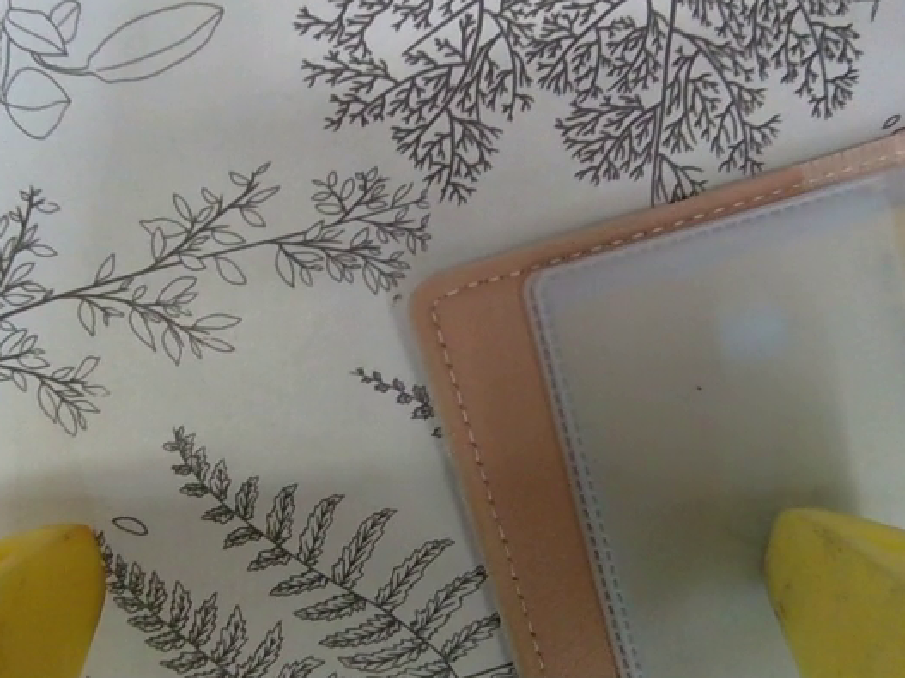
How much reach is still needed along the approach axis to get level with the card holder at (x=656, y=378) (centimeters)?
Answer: 1.6
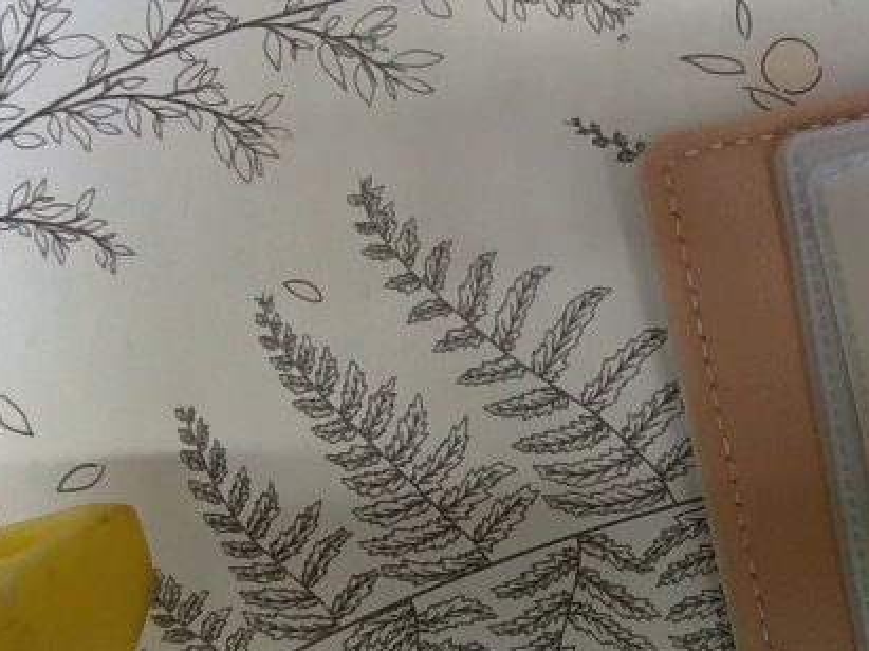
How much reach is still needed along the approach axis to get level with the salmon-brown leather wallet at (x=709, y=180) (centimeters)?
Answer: 2.3
